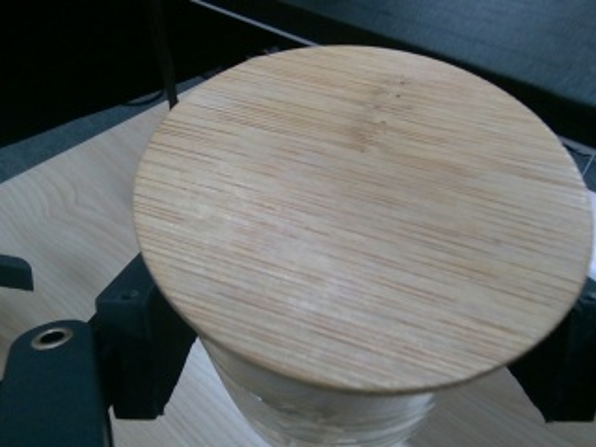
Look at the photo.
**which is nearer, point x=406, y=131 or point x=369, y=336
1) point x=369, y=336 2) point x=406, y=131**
1)

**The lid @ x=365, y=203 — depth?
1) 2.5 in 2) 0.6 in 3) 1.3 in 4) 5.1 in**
1)

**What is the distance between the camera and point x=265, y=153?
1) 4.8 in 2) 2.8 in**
2)

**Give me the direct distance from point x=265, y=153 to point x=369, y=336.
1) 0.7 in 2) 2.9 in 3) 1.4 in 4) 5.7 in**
3)

